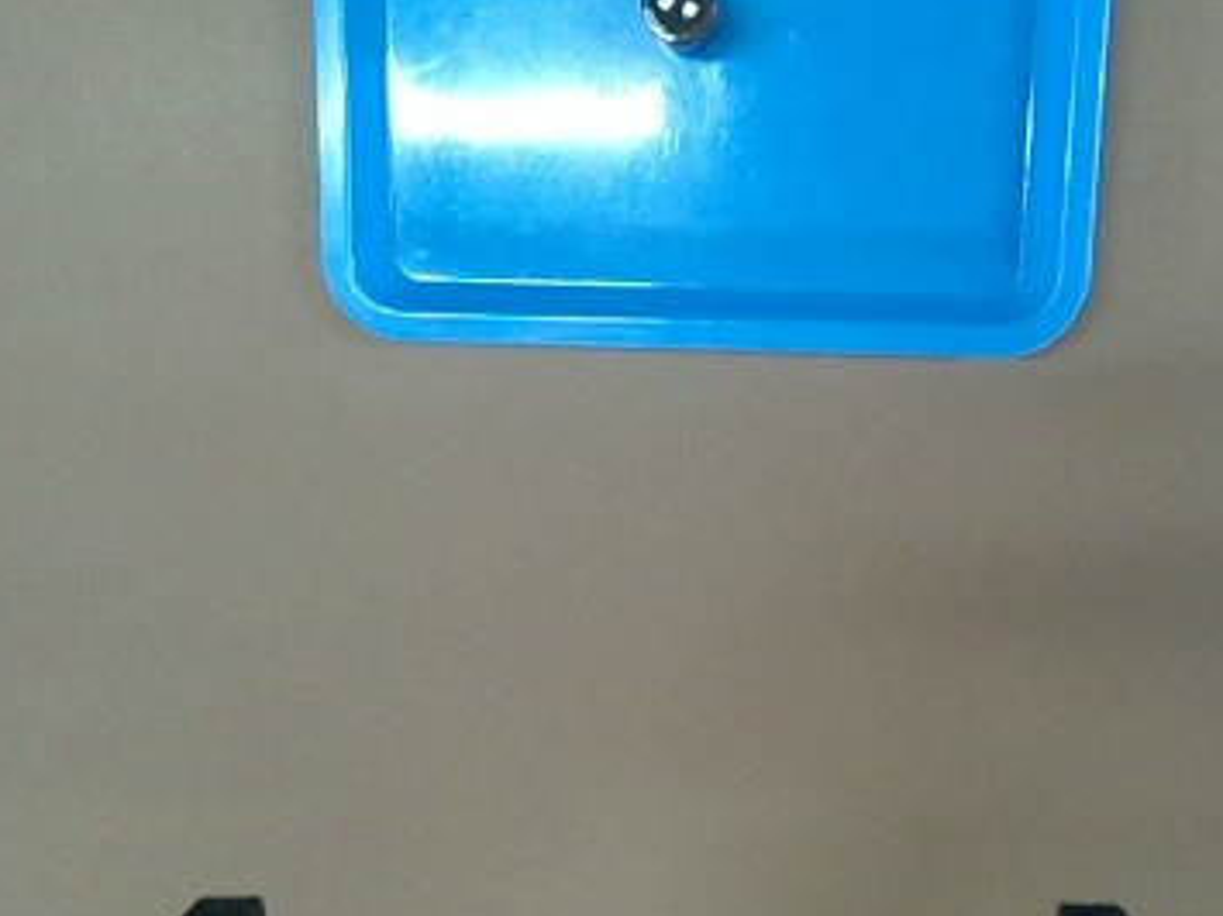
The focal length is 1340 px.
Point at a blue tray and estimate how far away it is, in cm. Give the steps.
Position in the image: (859, 173)
Endpoints: (317, 12), (1102, 30)
Size in pixels = √((1102 - 317)² + (30 - 12)²) = 785 px
Real size ≈ 33.1 cm
Distance = focal length · real size / size in pixels = 1340 · 33.1 / 785 = 56.5 cm
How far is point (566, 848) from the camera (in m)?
0.664
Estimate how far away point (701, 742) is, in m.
0.651
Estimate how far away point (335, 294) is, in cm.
58.8
